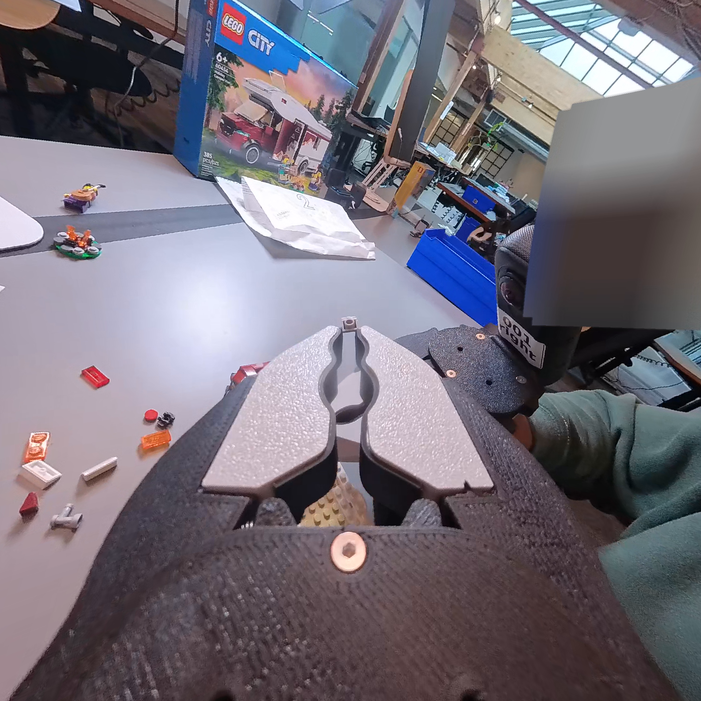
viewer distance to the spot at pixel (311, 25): 403 cm.
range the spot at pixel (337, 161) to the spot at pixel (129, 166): 411 cm.
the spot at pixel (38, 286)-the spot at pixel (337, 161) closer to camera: The spot at pixel (38, 286).
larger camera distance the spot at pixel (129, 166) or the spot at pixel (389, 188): The spot at pixel (389, 188).
